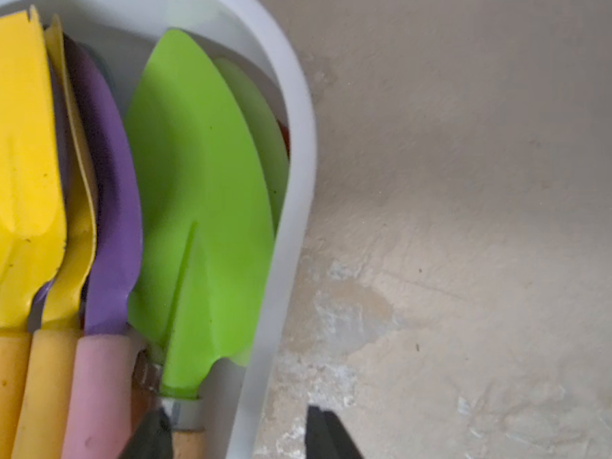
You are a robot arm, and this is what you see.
[request] I wonder if point (x=7, y=373) is further away from the camera than point (x=266, y=339).
[reply] Yes
[request] Identify whichever of point (x=123, y=179) and point (x=386, y=304) lies farther from the camera.
[reply] Point (x=386, y=304)
[request] what depth is point (x=55, y=415) at
[reply] About 139 mm
[request] What's the camera depth reading for point (x=163, y=175)?
[reply] About 149 mm
